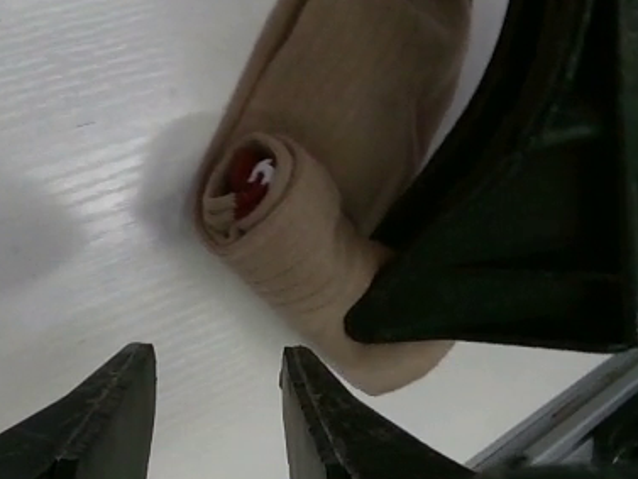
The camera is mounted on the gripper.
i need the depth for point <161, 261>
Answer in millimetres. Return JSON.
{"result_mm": 198}
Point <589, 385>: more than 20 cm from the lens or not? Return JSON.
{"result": true}
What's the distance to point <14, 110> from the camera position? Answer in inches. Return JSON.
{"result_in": 6.3}
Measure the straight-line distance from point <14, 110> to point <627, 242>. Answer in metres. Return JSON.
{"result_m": 0.156}
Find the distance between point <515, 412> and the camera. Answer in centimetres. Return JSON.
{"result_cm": 35.7}
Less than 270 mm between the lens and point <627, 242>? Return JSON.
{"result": true}
